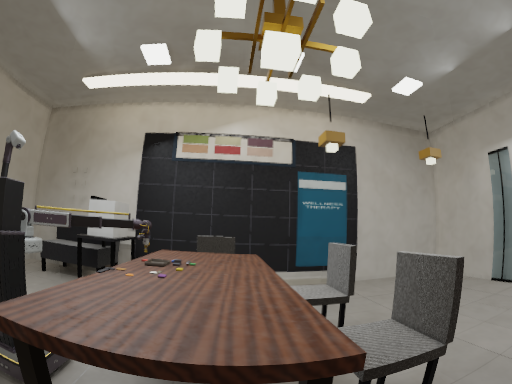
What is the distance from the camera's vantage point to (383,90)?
3849 mm

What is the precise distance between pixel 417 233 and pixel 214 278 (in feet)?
17.416

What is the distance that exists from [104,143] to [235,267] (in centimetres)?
421.8

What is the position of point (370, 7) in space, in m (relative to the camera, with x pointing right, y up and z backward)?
(1.265, 2.038, -2.123)

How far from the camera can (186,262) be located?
1812 millimetres

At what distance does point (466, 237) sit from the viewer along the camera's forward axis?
13.182 ft

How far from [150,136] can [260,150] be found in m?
2.120

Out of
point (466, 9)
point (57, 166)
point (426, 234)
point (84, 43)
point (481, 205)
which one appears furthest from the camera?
point (426, 234)

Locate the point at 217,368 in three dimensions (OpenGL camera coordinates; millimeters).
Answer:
(-78, -356, -429)

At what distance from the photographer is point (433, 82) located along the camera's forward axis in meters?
3.282

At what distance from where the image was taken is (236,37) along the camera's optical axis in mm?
1732

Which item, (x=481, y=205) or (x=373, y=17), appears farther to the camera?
(x=481, y=205)

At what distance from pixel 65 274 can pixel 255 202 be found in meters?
3.684

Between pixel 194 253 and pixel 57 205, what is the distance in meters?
3.869

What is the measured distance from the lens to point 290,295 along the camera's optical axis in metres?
1.018

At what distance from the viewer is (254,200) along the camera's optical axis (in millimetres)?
4597

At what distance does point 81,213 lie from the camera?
4.205 m

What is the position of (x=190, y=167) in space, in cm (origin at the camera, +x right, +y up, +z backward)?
(-119.0, 44.5, -454.5)

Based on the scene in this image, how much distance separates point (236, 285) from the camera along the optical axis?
1182 millimetres

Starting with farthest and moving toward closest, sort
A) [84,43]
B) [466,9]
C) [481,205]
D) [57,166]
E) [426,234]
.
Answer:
[426,234]
[57,166]
[481,205]
[84,43]
[466,9]

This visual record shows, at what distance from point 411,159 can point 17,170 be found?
8.437m

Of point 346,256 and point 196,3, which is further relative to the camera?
point 196,3

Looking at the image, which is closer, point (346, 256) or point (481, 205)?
point (346, 256)
